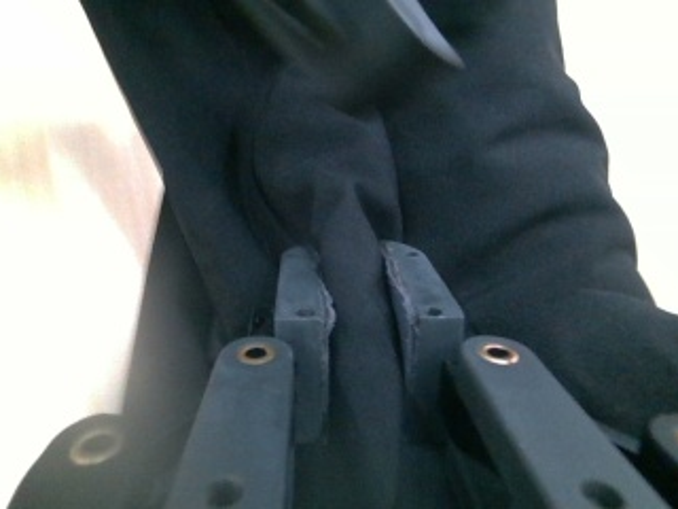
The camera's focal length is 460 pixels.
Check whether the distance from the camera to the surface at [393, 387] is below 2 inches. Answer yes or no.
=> No
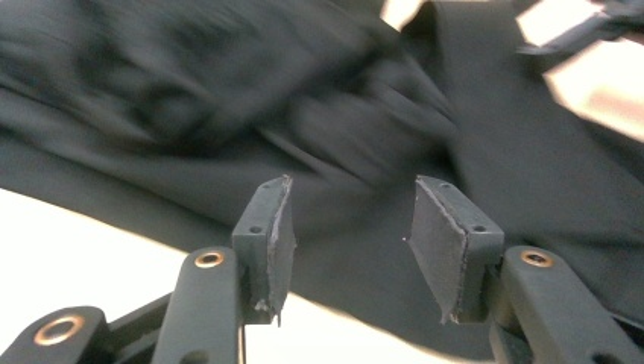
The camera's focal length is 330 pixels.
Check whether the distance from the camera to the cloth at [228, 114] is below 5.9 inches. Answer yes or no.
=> No
